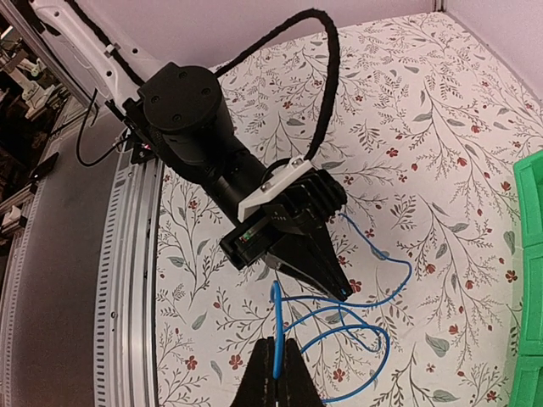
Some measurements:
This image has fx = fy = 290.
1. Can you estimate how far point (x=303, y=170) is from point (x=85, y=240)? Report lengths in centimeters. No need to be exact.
Around 51 cm, point to point.
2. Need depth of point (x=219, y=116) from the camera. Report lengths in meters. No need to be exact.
That's 0.19 m.
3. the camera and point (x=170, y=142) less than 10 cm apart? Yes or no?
No
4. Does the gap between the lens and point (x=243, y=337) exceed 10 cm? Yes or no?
Yes
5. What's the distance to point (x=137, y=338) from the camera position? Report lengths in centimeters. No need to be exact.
The depth is 36 cm.
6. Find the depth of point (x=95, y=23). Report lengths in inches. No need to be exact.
The depth is 8 in.
